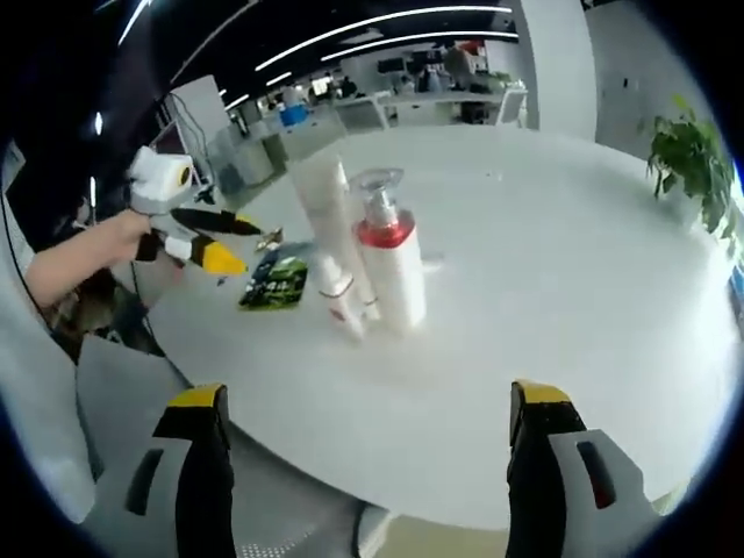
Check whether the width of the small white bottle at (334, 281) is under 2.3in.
yes
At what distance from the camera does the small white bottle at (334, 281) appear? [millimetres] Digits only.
205
